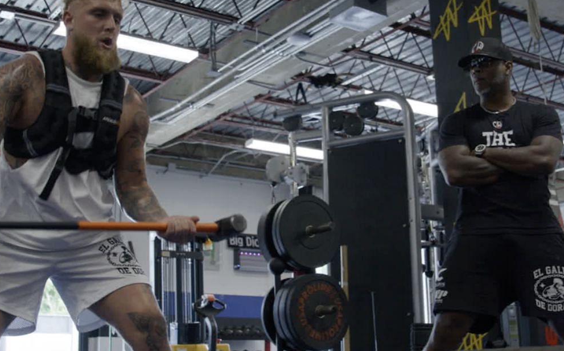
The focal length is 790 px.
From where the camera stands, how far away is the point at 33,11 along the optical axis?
7.89 m

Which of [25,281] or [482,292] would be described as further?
[482,292]

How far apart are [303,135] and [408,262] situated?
3.85ft

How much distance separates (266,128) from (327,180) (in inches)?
263

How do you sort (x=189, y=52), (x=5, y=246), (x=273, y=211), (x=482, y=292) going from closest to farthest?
(x=5, y=246) → (x=482, y=292) → (x=273, y=211) → (x=189, y=52)

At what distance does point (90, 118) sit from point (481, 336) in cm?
321

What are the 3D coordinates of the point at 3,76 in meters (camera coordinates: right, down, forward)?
(-0.76, -0.27, 2.15)

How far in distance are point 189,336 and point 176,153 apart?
5.75 m

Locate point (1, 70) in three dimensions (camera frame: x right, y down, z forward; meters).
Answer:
(-0.77, -0.29, 2.17)

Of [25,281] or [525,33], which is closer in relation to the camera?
[25,281]

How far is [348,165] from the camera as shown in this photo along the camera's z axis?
4930mm

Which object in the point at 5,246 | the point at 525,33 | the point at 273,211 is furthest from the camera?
the point at 525,33

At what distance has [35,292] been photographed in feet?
7.01

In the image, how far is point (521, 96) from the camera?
11143mm

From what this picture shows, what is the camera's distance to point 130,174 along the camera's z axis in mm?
2368

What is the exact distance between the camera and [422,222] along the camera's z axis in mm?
4894

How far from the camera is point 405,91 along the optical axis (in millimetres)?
10949

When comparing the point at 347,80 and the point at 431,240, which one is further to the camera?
the point at 347,80

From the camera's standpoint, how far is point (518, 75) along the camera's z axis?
10.5 meters

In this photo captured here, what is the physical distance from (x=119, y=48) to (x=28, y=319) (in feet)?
18.7

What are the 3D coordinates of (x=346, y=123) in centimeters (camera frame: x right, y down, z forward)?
(40, -33, 496)

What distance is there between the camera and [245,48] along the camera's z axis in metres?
8.36

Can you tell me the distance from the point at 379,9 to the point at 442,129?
4164 millimetres
